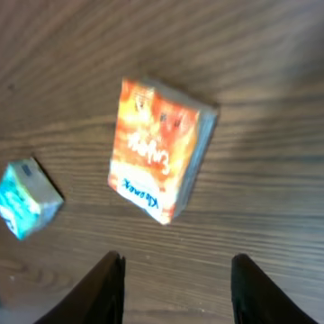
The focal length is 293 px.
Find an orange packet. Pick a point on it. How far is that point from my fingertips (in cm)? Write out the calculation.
Where the fingertips would meet: pixel (184, 268), depth: about 9.5 cm
Orange packet: pixel (159, 149), depth: about 16.0 cm
Ahead = object depth - fingertip depth = 16.0 - 9.5 = 6.5 cm
Right of the fingertips: about -1.4 cm
Down from the fingertips: about -4.1 cm
Distance = sqrt(ahead^2 + right^2 + down^2) = sqrt(6.5^2 + (-1.4)^2 + (-4.1)^2) = 7.8 cm
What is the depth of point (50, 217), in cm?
28.1
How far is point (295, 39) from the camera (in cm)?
13.6
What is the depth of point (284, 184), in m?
0.162
